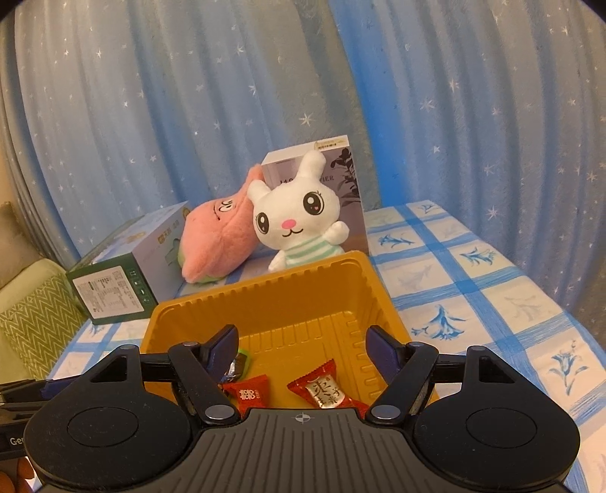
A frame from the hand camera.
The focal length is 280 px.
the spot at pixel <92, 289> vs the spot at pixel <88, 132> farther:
spot at pixel <88, 132>
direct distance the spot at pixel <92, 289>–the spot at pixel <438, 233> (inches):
25.2
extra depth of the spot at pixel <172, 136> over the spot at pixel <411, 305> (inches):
13.6
